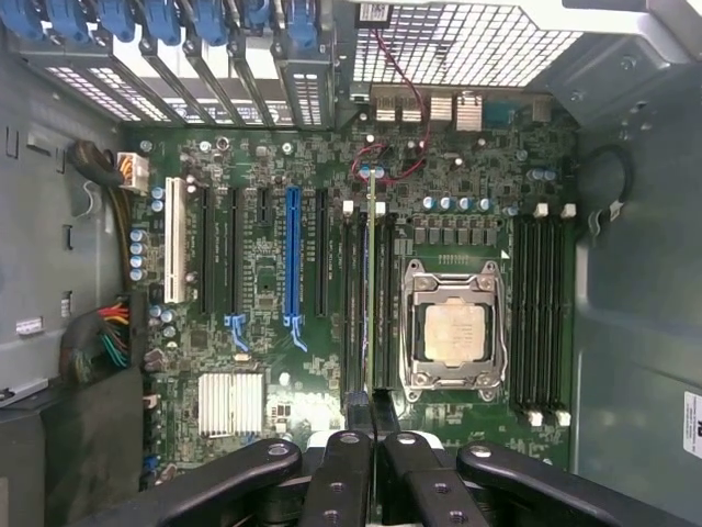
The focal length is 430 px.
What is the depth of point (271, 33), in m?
0.198
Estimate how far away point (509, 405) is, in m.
0.316
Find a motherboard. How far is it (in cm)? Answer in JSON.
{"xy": [310, 275], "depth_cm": 31.0}
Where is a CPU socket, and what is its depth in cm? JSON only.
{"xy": [452, 321], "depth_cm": 30.9}
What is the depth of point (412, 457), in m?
0.099
